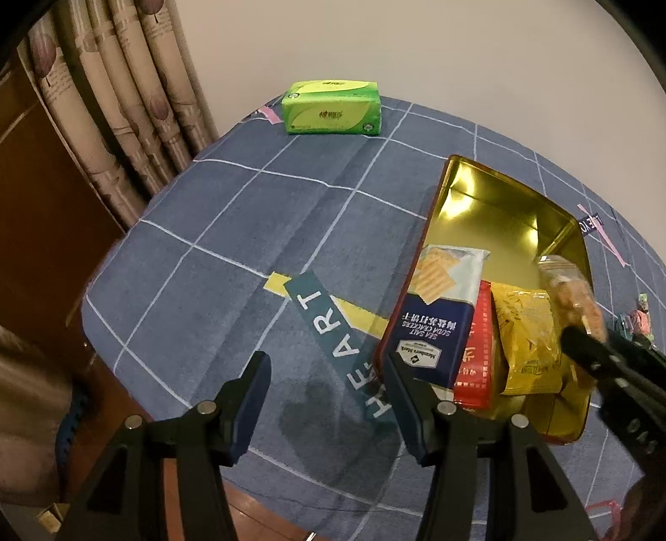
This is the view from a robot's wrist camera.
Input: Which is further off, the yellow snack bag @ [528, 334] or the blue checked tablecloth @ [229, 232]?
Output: blue checked tablecloth
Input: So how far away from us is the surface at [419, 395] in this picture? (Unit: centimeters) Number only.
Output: 7.8
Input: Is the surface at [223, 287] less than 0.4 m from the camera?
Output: Yes
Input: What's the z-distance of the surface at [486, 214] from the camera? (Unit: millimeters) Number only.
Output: 251
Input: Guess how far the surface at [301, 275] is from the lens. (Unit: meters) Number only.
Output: 0.215
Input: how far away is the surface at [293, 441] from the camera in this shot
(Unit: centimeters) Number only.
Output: 14.7
